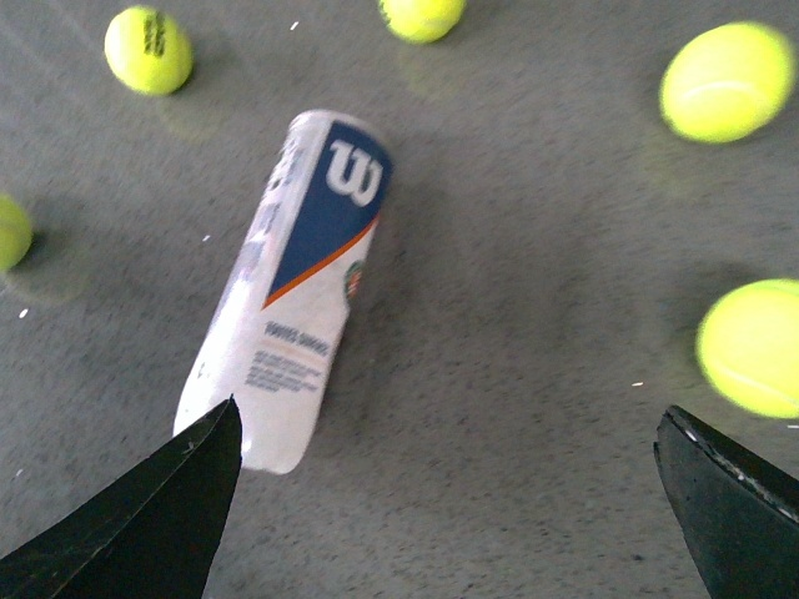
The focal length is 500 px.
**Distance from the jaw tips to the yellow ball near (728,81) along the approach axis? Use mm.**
232 mm

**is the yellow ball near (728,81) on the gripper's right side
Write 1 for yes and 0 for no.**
1

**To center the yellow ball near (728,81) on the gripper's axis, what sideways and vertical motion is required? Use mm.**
178 mm right / 40 mm up

